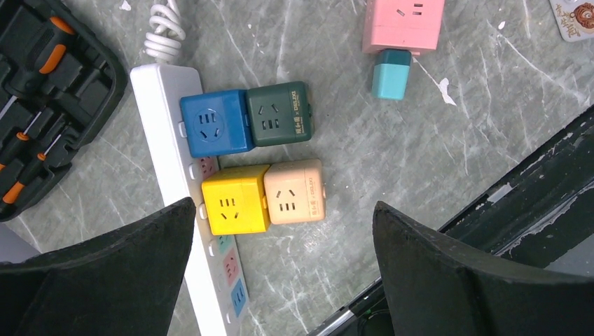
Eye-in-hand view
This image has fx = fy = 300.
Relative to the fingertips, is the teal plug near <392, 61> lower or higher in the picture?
higher
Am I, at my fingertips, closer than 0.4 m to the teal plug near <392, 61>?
yes
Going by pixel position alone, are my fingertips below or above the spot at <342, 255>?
above
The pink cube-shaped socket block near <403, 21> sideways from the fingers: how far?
0.097 m right
